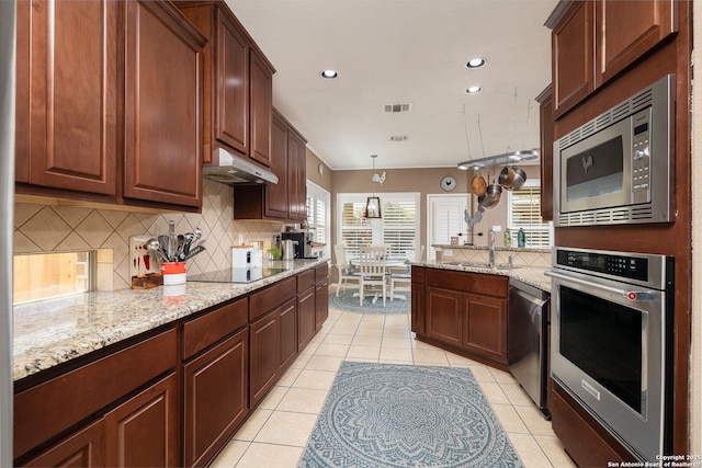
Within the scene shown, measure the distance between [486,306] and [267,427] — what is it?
201 cm

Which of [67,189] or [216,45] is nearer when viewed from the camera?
[67,189]

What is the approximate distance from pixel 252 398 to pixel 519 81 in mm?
3394

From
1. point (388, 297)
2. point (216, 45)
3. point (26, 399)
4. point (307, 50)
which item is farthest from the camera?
point (388, 297)

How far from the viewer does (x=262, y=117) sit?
8.14ft

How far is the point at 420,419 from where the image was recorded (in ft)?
6.64

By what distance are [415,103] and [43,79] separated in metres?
3.04

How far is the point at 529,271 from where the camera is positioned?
112 inches

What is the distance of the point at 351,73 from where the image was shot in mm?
2732

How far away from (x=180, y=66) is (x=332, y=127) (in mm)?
2656

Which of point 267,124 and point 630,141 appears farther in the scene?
point 267,124

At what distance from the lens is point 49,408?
815mm

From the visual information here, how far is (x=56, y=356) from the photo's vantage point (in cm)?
81

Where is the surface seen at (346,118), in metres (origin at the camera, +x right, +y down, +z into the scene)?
(-0.06, -1.44, 3.86)

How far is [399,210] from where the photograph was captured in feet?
22.2

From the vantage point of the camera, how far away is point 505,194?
20.7ft

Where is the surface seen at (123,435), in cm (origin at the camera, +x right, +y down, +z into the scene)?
(-76, 67, 103)

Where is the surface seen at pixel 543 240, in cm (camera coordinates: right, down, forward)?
(388, 13, 623)

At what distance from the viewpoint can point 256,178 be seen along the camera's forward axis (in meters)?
2.48

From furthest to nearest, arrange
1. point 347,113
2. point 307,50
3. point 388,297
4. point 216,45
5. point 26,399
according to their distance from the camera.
point 388,297 → point 347,113 → point 307,50 → point 216,45 → point 26,399

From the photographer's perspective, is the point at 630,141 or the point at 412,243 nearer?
the point at 630,141

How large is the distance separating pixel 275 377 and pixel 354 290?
401 cm

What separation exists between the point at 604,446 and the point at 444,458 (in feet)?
2.44
